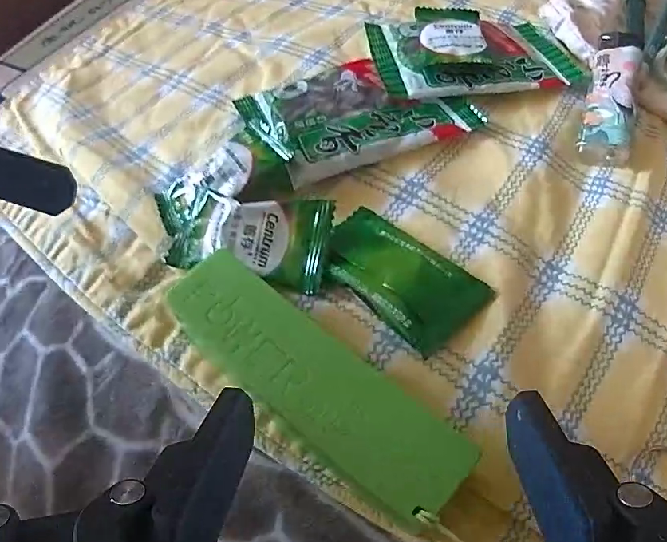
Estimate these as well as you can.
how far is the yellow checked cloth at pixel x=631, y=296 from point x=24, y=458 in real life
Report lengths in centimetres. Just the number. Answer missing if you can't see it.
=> 21.3
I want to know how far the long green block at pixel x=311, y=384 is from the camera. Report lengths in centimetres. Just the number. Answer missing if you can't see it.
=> 11.9
